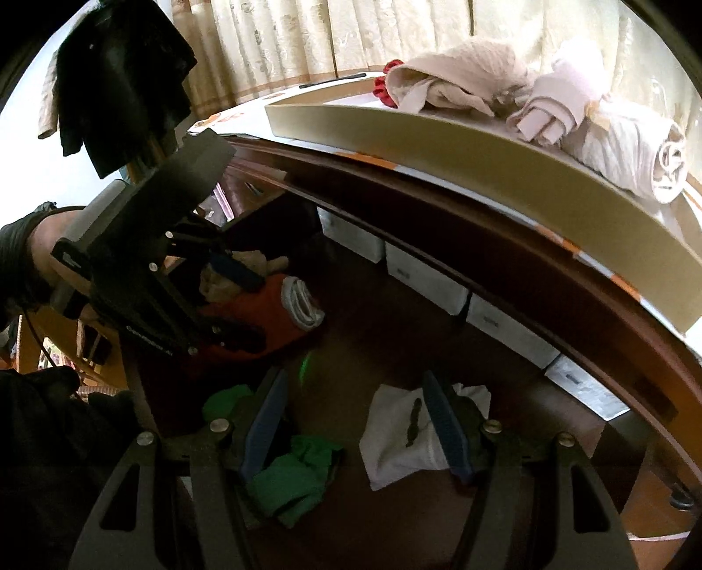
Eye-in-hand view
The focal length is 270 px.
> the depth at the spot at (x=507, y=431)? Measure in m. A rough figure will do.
The depth is 0.07 meters.
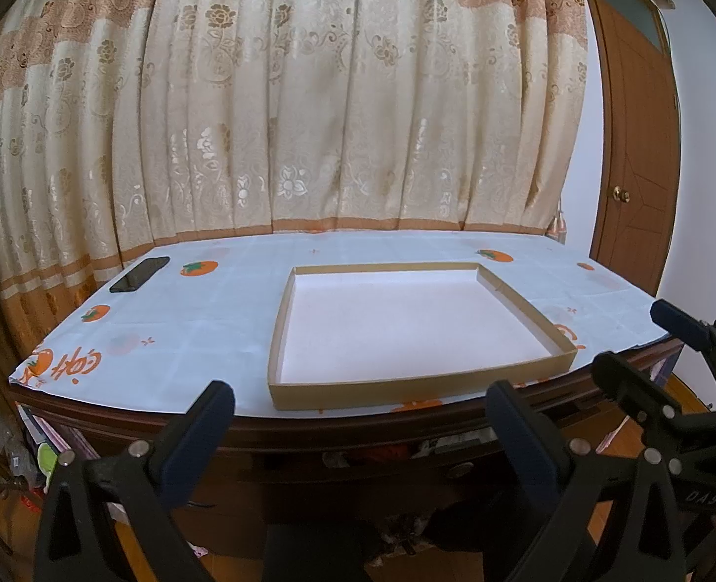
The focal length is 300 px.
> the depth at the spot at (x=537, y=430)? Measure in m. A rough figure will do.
The depth is 0.07 meters.
